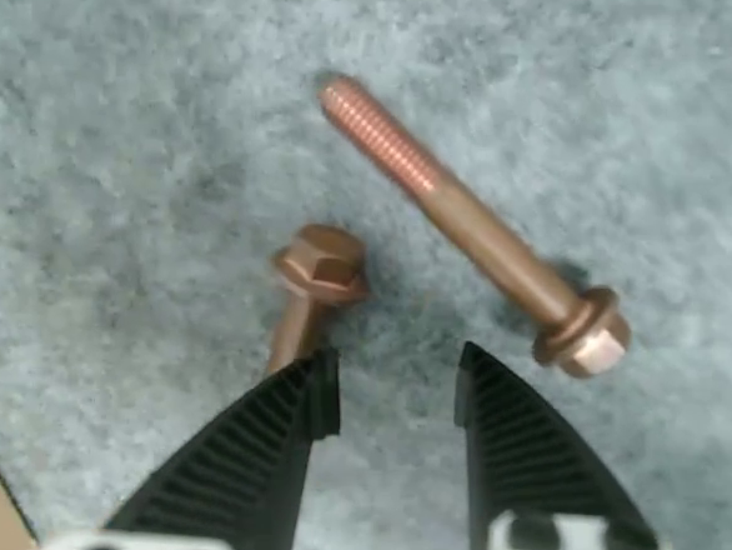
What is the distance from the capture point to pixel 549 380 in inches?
6.34

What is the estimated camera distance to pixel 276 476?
3.70 inches

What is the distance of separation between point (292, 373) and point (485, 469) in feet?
0.150

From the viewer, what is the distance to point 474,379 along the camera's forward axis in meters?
0.111

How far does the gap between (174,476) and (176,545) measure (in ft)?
0.055

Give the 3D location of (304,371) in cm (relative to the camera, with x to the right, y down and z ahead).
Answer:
(-1.3, 2.0, 11.9)

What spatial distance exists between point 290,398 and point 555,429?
0.049 metres

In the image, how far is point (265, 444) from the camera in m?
0.098

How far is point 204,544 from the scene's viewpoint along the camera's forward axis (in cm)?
7.5

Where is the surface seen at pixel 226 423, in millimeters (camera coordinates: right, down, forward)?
(-25, 26, 102)

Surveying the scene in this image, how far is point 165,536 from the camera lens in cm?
7.5

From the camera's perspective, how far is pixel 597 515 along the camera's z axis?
0.074 meters

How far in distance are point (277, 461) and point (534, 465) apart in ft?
0.135

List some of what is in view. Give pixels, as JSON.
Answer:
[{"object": "full bolt", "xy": [467, 219]}, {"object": "half-covered bolt", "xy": [320, 268]}]

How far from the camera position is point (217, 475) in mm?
90
